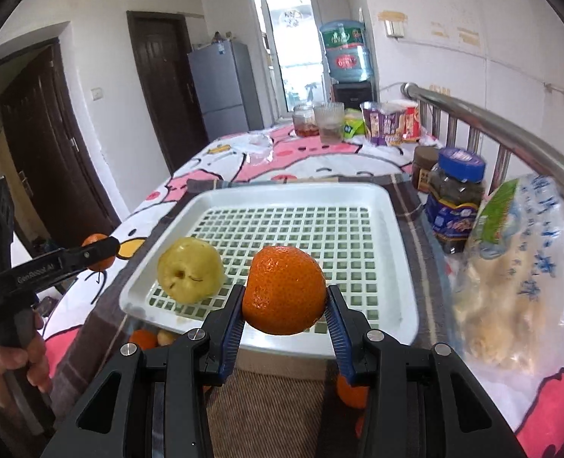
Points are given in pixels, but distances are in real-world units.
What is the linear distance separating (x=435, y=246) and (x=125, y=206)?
185.5 centimetres

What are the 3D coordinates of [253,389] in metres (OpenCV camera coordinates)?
(-0.025, 0.138, 0.165)

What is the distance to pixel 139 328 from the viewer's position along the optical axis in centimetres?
22.7

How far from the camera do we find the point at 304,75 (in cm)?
253.5

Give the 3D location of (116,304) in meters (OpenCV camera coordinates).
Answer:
(-0.240, 0.109, 0.261)

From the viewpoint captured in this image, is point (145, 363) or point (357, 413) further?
point (357, 413)

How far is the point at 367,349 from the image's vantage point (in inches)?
2.83

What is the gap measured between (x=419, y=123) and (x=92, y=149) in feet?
6.26

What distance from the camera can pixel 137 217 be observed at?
0.47m

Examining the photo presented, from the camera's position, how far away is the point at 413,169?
0.37 meters

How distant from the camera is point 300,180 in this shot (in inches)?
17.70

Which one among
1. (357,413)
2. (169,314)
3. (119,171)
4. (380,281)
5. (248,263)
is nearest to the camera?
(357,413)

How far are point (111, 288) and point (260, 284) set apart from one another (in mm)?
329

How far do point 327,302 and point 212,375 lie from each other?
6.5 cm

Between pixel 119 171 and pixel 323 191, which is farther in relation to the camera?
pixel 119 171

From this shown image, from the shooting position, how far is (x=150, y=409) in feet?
0.17

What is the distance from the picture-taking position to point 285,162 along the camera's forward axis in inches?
21.54

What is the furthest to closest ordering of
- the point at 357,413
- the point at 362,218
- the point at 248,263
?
the point at 362,218
the point at 248,263
the point at 357,413

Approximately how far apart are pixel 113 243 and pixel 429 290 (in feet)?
1.05

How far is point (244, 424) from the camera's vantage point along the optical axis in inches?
5.46

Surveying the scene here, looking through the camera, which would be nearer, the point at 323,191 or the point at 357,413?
the point at 357,413

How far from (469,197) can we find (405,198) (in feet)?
0.48

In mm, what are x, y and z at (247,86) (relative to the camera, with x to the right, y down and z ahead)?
(-379, -1559, 2185)
